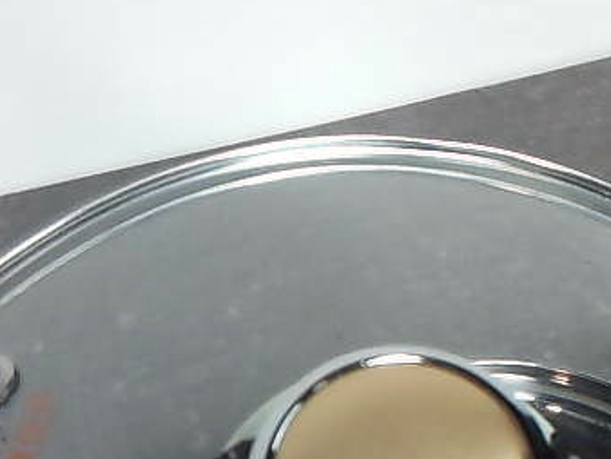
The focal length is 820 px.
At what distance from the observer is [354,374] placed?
117 mm

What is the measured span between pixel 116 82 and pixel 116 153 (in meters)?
0.069

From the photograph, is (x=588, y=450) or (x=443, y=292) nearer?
(x=588, y=450)

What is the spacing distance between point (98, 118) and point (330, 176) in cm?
56.3

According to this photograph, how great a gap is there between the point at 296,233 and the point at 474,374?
1.616 feet

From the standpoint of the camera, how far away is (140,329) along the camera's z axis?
59.6cm

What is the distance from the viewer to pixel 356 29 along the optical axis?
2.648 ft

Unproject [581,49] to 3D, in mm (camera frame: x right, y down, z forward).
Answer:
(311, -204, 924)

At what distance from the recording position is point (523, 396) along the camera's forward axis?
0.335 m

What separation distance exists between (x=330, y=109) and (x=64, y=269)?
2.118ft

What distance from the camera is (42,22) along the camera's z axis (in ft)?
2.310

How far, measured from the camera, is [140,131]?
787mm

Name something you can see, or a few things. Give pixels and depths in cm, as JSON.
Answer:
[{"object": "lid", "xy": [225, 278], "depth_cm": 60.8}]

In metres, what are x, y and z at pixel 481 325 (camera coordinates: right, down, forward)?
(0.131, 0.072, 0.604)

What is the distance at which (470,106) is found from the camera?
34.93 inches

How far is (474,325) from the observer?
0.605 m

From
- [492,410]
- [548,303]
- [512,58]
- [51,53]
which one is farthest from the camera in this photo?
[512,58]

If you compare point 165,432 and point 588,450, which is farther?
point 165,432
